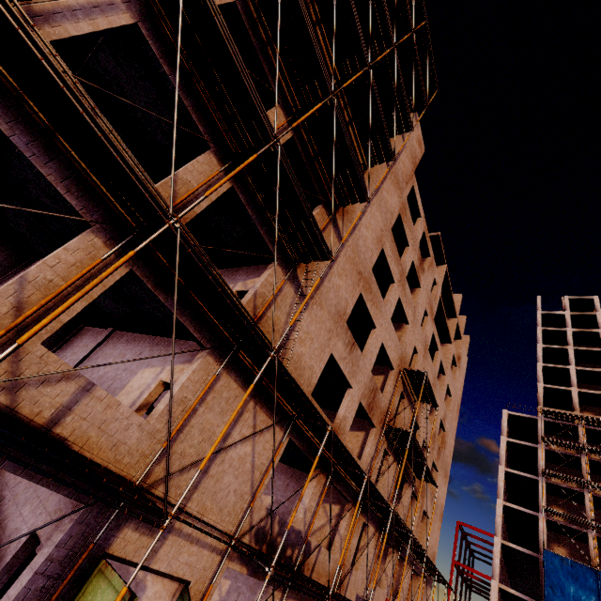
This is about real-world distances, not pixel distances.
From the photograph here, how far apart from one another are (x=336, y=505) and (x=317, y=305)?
10819mm

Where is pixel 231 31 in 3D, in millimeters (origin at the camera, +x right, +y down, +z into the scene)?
(-2358, -9191, 10266)

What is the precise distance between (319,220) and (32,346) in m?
10.2

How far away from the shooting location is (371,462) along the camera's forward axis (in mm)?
16625

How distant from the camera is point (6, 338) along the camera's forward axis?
204 inches

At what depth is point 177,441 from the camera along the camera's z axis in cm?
763

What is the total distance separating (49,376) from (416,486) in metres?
25.4

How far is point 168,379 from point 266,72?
10548mm

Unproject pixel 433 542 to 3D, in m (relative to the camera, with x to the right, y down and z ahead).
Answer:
(11.74, 21.36, 26.55)

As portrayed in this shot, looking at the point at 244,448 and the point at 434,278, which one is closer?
the point at 244,448

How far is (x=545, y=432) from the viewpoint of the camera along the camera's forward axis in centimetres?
4212

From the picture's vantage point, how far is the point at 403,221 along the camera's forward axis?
819 inches

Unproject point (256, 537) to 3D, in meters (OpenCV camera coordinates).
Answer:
(-1.42, 7.72, 9.79)

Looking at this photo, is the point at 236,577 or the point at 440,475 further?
the point at 440,475

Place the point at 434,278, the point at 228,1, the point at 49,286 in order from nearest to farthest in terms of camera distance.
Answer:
1. the point at 49,286
2. the point at 228,1
3. the point at 434,278

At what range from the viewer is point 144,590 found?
8695 millimetres

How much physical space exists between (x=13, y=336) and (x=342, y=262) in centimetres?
1161

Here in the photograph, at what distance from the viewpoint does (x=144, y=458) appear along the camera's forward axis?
699 cm

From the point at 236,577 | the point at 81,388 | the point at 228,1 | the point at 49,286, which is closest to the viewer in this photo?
the point at 49,286

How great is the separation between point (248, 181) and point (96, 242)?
15.4ft

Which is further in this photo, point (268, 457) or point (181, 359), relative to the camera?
point (268, 457)

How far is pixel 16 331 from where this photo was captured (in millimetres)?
5277

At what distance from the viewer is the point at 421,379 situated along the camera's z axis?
784 inches
